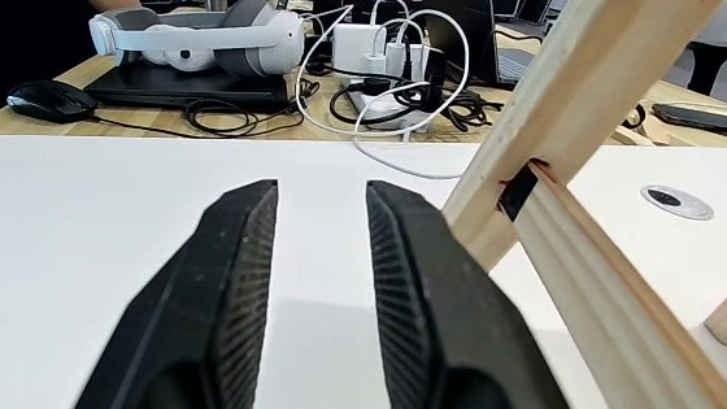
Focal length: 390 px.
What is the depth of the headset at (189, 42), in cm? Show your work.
Real size ~ 29.4 cm
Opposite edges: (99, 54), (303, 29)
Size in pixels = sqrt((303 - 99)**2 + (54 - 29)**2) = 206 px
Distance from the camera = focal length * real size / size in pixels = 390 * 29.4 / 206 = 55.7 cm
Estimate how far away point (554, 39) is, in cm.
12.7
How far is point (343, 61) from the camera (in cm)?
58.9
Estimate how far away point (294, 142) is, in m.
0.473
